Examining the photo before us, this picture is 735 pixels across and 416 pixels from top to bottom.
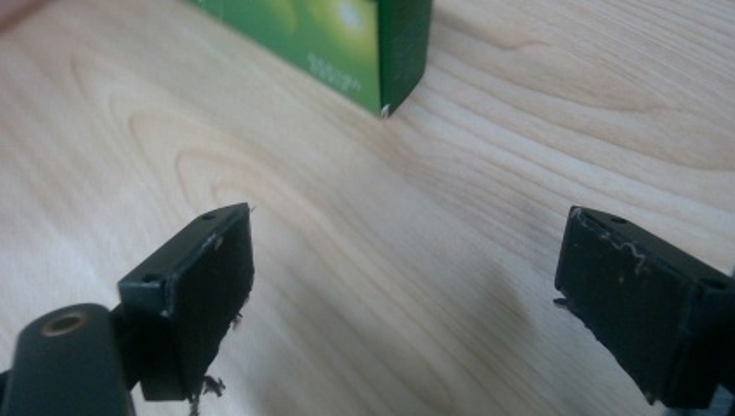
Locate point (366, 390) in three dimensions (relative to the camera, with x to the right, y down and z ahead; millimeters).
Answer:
(0, 52, 107)

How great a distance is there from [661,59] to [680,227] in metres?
0.073

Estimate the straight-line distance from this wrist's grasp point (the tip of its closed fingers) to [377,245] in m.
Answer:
0.014

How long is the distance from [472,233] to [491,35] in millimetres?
90

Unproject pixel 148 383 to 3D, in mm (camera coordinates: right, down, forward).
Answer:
(-38, 31, 65)

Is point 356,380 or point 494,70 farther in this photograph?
point 494,70

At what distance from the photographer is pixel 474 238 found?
0.124m

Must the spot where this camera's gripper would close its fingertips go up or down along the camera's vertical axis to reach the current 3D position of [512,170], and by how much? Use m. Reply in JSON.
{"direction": "up", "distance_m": 0.020}

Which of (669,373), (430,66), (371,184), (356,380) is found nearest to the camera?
(669,373)

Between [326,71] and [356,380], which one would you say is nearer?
[356,380]

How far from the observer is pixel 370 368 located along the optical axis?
10.9cm

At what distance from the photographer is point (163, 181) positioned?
13.7 centimetres

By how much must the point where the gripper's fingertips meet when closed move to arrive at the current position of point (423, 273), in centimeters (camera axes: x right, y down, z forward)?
(0.9, 1.4, 0.7)

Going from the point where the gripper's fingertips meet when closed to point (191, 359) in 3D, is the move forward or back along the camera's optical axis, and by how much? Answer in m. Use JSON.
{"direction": "back", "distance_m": 0.045}

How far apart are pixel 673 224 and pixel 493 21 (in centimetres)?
10.5

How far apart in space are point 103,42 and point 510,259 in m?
0.192

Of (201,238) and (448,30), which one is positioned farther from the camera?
(448,30)

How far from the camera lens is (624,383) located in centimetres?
10.5

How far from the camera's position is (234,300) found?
0.084 meters

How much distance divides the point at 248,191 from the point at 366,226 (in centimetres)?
4.4

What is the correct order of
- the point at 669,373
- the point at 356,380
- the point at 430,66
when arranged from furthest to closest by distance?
the point at 430,66, the point at 356,380, the point at 669,373

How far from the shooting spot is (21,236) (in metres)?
0.130

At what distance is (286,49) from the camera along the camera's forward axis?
0.495 ft

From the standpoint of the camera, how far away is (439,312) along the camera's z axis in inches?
4.52

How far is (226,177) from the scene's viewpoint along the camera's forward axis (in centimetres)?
13.6

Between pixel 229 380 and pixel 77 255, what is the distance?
0.070m

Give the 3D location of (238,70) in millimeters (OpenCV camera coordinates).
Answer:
(-53, -57, 156)
